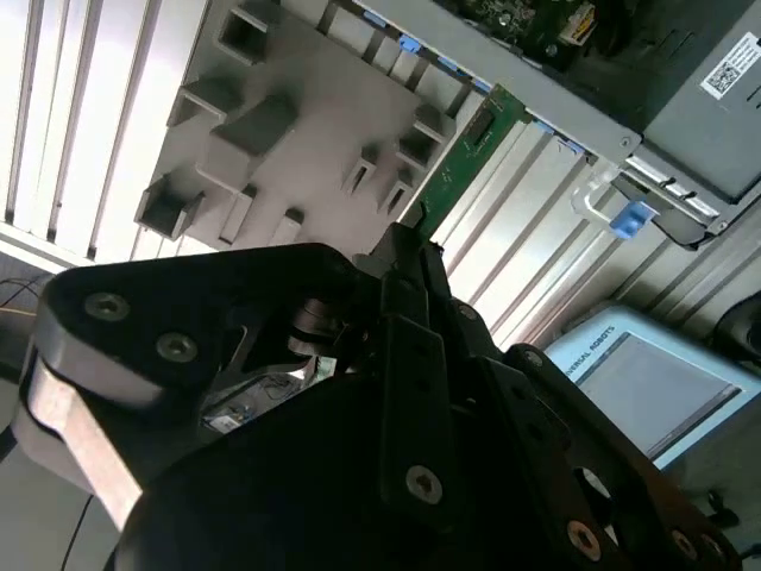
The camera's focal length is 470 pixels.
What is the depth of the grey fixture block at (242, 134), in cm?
26.9
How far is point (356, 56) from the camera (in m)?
0.362
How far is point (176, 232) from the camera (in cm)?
40.1
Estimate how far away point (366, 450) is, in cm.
7.5
